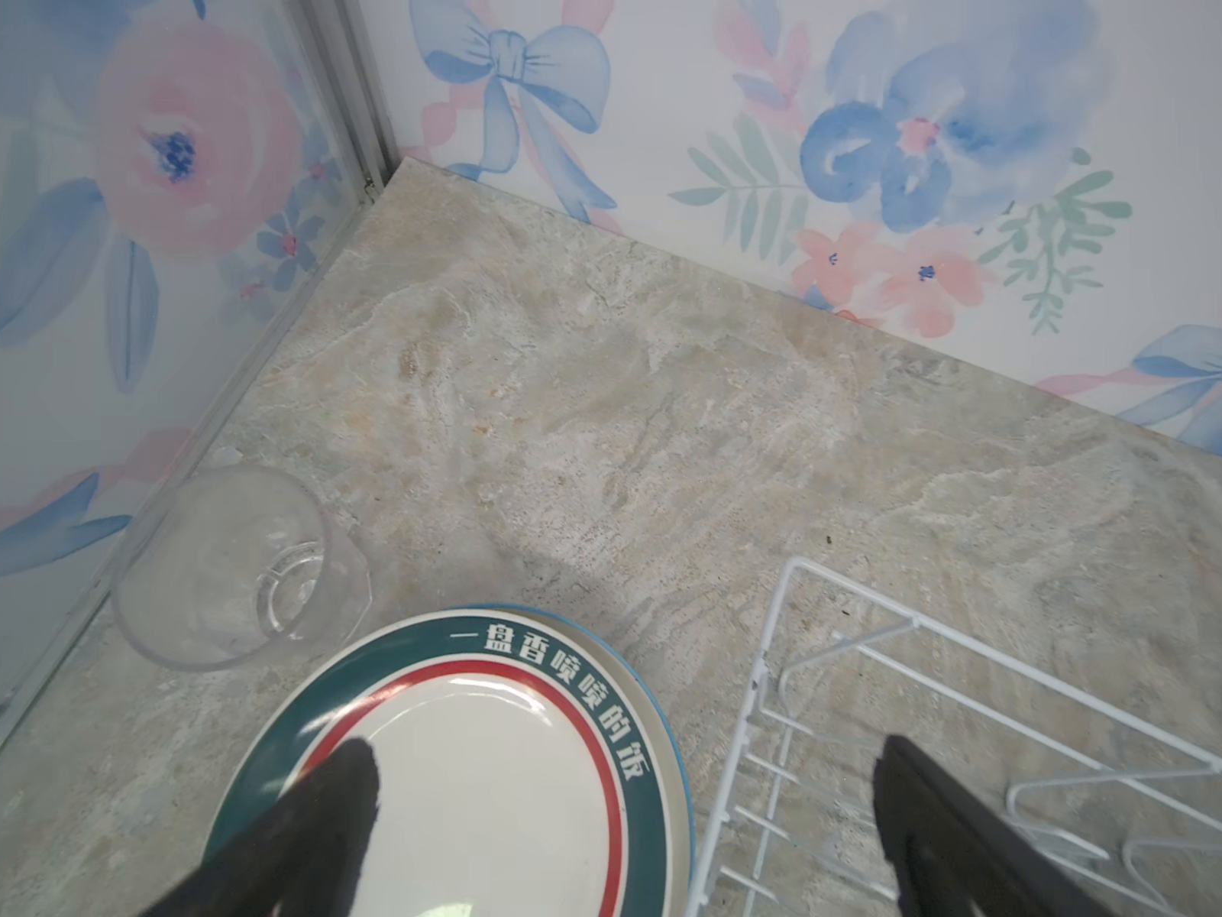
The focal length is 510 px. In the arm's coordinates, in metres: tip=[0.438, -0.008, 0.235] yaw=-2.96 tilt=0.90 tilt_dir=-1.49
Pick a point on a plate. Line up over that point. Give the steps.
Plate: at (528, 797)
Going straight down, the gripper lands at: (574, 739)
Error right in the picture ~ -0.021 m
Error up in the picture ~ -0.024 m
Picture right, in the arm's axes = (cos(yaw), sin(yaw)) = (cos(-2.96), sin(-2.96)) = (-0.984, -0.181)
Picture up, in the arm's axes = (-sin(yaw), cos(yaw)) = (0.181, -0.984)
Move = error right * picture right + error up * picture up = -0.021 * (-0.984, -0.181) + (-0.024) * (0.181, -0.984) = (0.016, 0.027) m
Target = tip + move = (0.438, -0.008) + (0.016, 0.027) = (0.454, 0.019) m
Length of the move = sqrt(0.016**2 + 0.027**2) = 0.031 m
Already lined up (within 0.02 m)? 0.031 >= 0.02, so no
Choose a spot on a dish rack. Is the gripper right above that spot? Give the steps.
Dish rack: at (1150, 832)
Going straight down, the gripper lands at: (574, 739)
Error right in the picture ~ 0.363 m
Error up in the picture ~ -0.053 m
Picture right, in the arm's axes = (cos(yaw), sin(yaw)) = (cos(-2.96), sin(-2.96)) = (-0.984, -0.181)
Picture up, in the arm's axes = (-sin(yaw), cos(yaw)) = (0.181, -0.984)
Move = error right * picture right + error up * picture up = 0.363 * (-0.984, -0.181) + (-0.053) * (0.181, -0.984) = (-0.367, -0.014) m
Target = tip + move = (0.438, -0.008) + (-0.367, -0.014) = (0.071, -0.022) m
Length of the move = sqrt((-0.367)**2 + (-0.014)**2) = 0.367 m
Lined up (within 0.02 m)? 0.367 >= 0.02, so no
